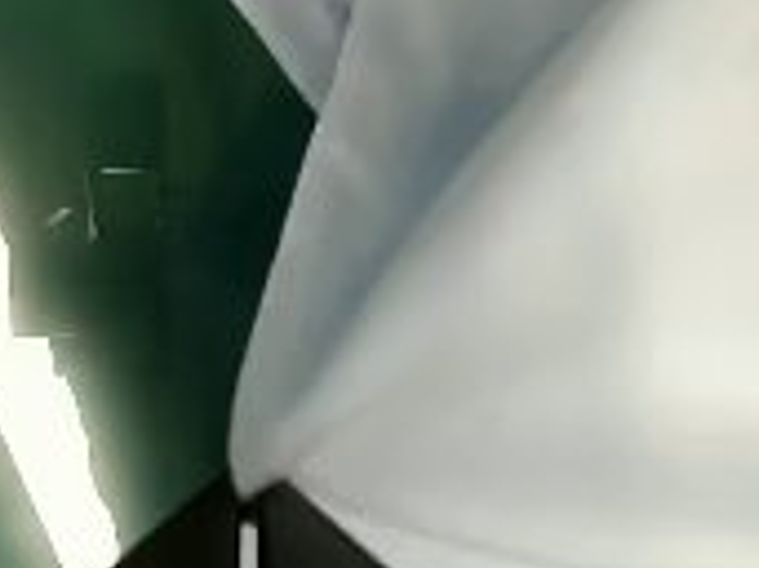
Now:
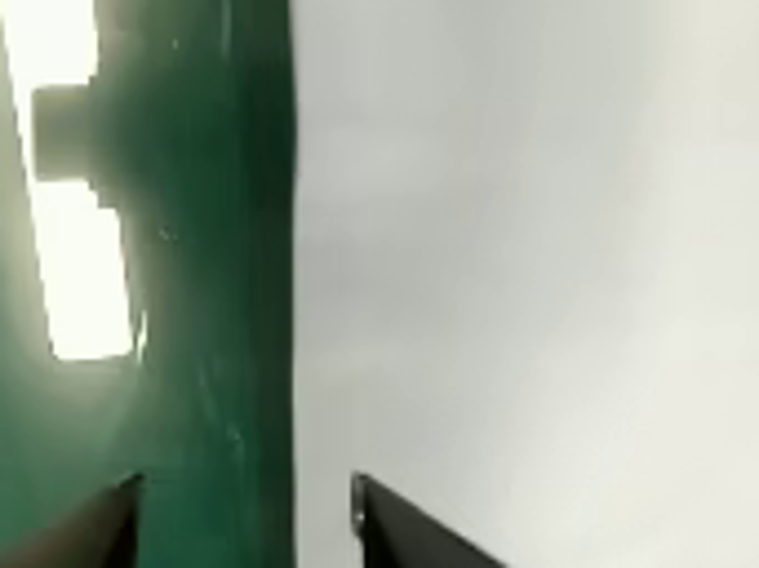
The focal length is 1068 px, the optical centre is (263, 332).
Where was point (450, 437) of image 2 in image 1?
out of view
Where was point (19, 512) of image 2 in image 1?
out of view
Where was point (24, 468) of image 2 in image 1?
out of view
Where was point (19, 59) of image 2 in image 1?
out of view
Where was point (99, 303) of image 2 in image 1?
out of view
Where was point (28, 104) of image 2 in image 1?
out of view
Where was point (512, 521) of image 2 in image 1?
out of view
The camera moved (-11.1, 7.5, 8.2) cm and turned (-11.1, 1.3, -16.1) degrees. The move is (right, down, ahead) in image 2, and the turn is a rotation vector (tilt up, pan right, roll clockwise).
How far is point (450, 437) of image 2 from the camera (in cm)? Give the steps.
In image 1: out of view, so can't triangulate
Depth by eye ≈ 26.1 cm
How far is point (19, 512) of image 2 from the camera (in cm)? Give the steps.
In image 1: out of view, so can't triangulate
Depth by eye ≈ 26.1 cm
